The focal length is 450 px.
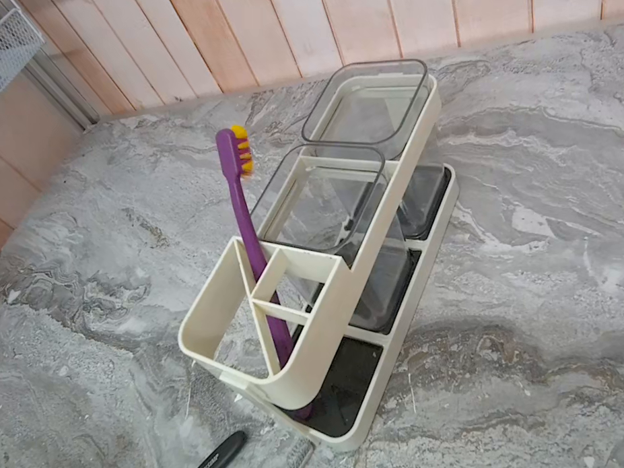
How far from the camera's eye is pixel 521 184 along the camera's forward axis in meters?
0.365

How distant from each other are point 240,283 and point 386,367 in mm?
116

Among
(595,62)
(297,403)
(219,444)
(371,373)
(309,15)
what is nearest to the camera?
(297,403)

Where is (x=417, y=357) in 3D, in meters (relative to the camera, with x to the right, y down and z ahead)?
(0.076, 0.084, 0.314)

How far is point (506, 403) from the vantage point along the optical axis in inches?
10.64

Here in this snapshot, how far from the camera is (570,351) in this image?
0.272 m

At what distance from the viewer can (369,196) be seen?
0.274 metres

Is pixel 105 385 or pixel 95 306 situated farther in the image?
pixel 95 306

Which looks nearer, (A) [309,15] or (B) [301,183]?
(B) [301,183]

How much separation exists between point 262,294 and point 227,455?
5.70 inches

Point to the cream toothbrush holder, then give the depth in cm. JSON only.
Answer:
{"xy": [211, 290], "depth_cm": 27.4}

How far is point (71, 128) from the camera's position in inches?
31.65

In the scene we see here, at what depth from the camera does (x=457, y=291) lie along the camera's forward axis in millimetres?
332

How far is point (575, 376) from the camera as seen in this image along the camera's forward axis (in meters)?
0.262

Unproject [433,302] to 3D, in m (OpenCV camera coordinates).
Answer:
(0.093, 0.050, 0.335)

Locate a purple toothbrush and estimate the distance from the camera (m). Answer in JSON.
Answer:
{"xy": [244, 213], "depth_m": 0.264}

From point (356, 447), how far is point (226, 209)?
30.2 centimetres

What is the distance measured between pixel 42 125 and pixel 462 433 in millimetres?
768

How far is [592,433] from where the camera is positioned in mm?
240
